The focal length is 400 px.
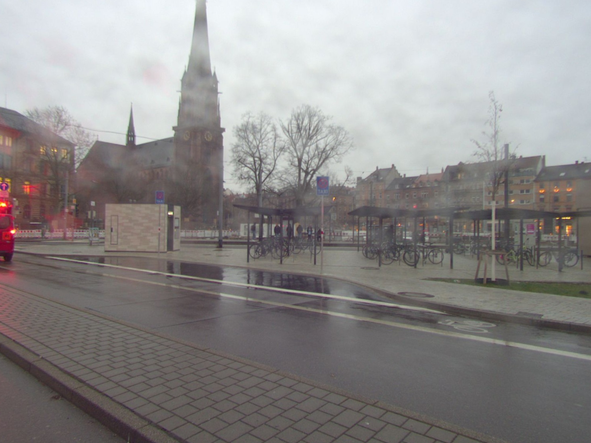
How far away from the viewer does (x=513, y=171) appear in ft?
41.6

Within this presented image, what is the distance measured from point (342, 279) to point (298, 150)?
5148cm

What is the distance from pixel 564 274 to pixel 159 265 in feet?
56.9

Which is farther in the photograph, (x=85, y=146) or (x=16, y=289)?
(x=85, y=146)

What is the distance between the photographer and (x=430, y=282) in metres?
12.5

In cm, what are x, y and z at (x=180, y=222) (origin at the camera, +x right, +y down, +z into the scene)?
(-749, 6, 2547)

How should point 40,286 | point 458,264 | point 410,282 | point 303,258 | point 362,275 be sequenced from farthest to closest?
point 303,258, point 458,264, point 362,275, point 410,282, point 40,286

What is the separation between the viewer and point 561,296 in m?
9.94

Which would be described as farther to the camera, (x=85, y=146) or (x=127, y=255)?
(x=85, y=146)

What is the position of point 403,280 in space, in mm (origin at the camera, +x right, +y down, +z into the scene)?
(3307, 1771, 12641)

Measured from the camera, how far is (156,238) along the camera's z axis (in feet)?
74.8

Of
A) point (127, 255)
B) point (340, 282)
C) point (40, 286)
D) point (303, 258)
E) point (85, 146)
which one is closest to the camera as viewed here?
point (40, 286)

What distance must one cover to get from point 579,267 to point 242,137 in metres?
51.6

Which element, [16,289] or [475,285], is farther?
[475,285]

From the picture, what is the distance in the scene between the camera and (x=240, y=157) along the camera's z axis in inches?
2481

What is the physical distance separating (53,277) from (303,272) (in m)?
7.88

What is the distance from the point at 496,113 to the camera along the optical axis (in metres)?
13.0

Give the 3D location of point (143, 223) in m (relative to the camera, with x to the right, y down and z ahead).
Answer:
(-8.91, 0.13, 22.86)

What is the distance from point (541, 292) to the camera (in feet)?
35.2

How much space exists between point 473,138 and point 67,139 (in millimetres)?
64597

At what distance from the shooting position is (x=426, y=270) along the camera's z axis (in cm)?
1659

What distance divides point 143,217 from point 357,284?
15945 mm

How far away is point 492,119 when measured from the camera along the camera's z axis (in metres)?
12.8
